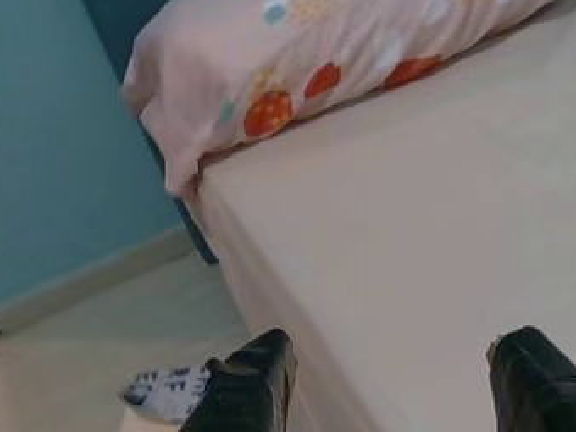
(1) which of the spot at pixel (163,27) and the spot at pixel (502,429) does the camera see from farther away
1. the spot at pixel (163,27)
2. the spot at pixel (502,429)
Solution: 1
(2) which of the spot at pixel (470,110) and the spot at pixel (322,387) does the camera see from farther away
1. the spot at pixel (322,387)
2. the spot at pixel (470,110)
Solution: 2
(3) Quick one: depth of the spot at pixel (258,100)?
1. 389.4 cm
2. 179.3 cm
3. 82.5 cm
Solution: 3
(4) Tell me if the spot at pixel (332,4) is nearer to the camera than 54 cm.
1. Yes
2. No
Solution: 2
